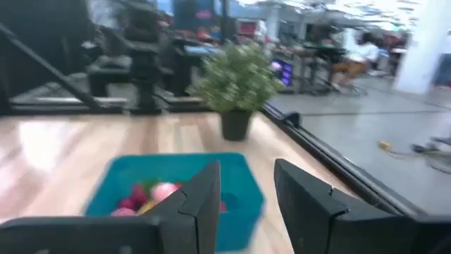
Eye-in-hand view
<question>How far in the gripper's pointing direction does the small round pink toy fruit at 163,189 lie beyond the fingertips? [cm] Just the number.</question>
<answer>15.3</answer>
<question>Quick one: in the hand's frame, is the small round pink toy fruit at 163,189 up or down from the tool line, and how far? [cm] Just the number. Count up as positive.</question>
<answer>-12.2</answer>
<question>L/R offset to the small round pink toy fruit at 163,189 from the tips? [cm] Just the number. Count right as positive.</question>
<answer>-9.2</answer>
